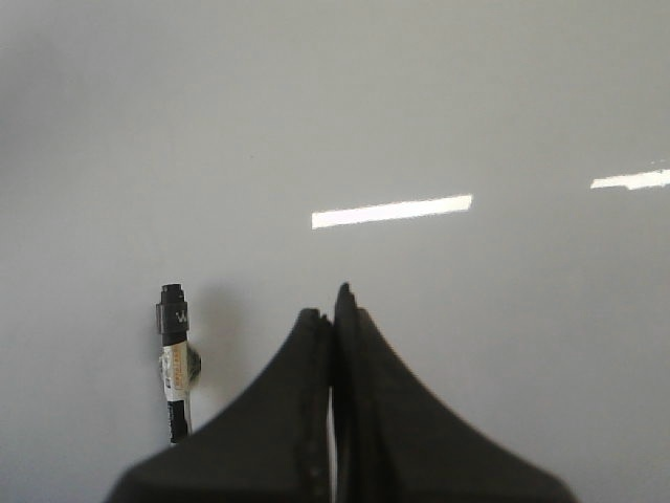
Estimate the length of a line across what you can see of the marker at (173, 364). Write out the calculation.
Real size: about 1.8 cm
Edge pixels: (162, 365), (188, 363)
Size in pixels = sqrt((188 - 162)^2 + (365 - 363)^2) = 26 px
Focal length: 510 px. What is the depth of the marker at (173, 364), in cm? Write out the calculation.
Distance from the camera = focal length * real size / size in pixels = 510 * 1.8 / 26 = 35.3 cm
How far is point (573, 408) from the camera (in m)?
0.414
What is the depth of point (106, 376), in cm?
38.1
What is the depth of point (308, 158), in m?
0.408
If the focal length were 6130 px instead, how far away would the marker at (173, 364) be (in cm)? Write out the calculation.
Distance from the camera = focal length * real size / size in pixels = 6130 * 1.8 / 26 = 424.4 cm
